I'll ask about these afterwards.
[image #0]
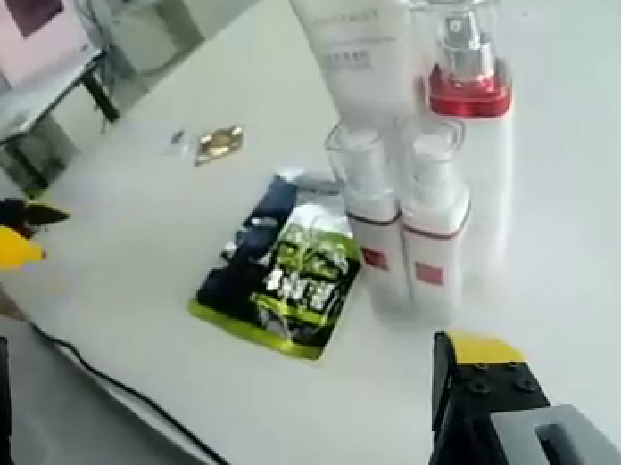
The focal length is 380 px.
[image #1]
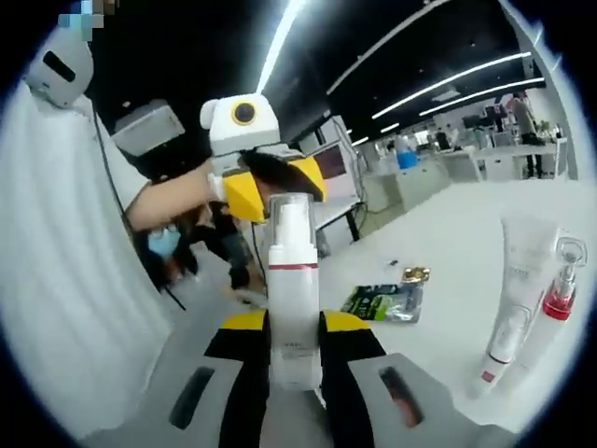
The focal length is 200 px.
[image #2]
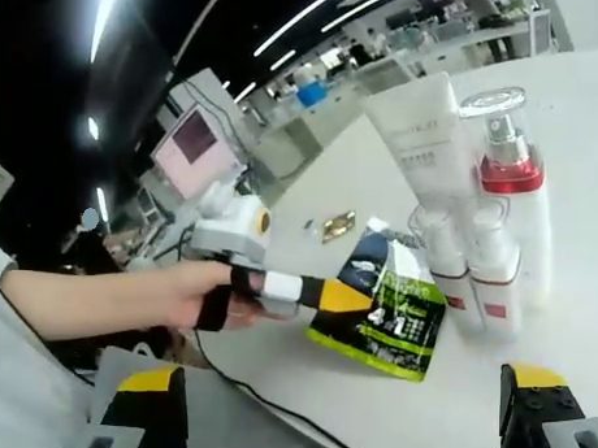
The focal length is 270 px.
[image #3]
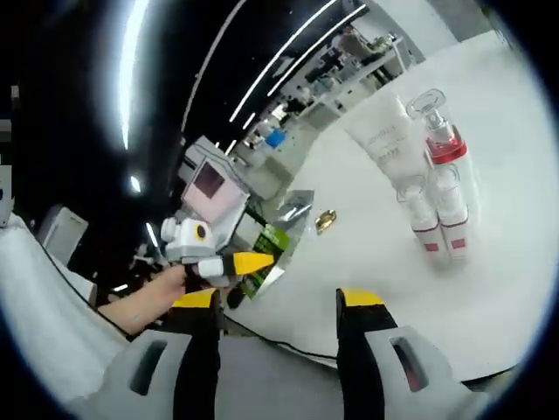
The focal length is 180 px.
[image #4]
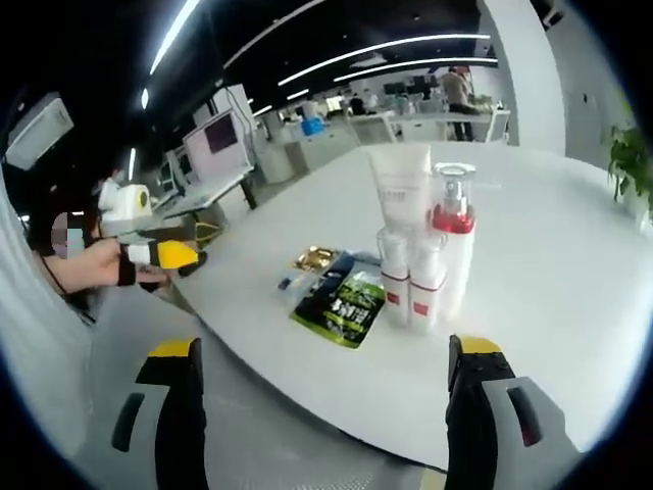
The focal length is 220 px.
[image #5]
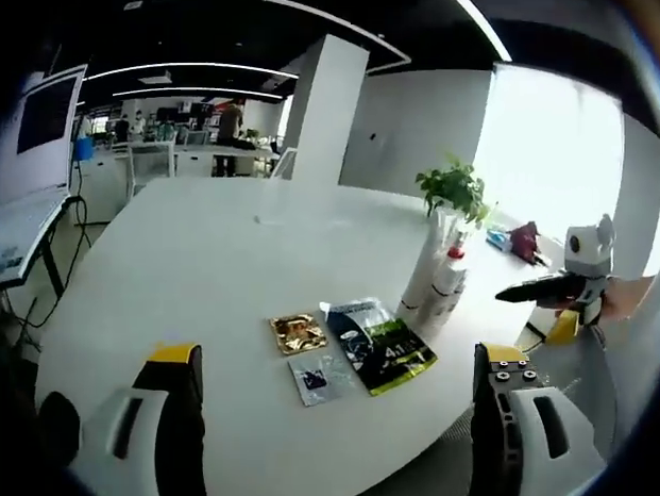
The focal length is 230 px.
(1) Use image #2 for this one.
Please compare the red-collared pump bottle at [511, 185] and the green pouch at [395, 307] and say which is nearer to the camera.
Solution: Pretty sure it's the red-collared pump bottle.
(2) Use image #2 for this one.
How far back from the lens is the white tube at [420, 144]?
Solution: Its depth is about 146mm.
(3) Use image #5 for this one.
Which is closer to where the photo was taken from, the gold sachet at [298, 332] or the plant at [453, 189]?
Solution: It looks like the gold sachet is nearer.
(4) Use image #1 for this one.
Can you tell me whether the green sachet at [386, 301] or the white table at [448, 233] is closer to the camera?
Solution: Should be the green sachet.
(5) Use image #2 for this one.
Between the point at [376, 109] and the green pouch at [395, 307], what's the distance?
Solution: ~170mm
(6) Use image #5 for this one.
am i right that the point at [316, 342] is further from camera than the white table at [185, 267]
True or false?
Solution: false
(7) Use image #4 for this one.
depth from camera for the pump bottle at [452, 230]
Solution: 152mm, roughly.
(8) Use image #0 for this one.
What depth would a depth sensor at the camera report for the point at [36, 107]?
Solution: 483mm or so.
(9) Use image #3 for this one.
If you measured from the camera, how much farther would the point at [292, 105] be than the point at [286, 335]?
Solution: I'd say 3851mm.
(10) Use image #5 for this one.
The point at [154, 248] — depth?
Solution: The depth is 363mm.
